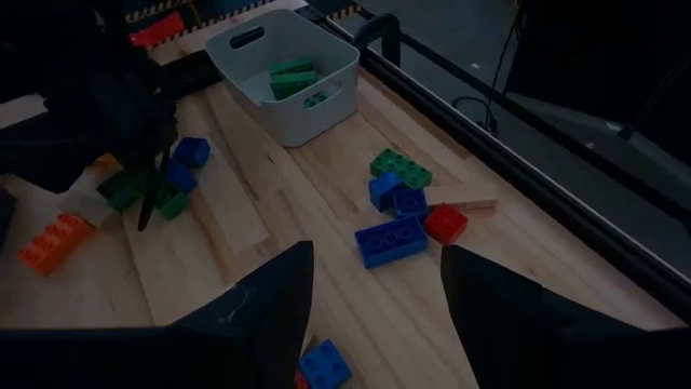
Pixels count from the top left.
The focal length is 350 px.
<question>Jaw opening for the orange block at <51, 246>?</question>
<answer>3.6 centimetres</answer>
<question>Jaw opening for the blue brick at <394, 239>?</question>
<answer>3.6 centimetres</answer>
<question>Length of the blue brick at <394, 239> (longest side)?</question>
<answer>6.4 centimetres</answer>
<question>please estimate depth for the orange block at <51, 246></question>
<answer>37.0 centimetres</answer>
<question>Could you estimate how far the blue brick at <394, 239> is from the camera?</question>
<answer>33.9 centimetres</answer>
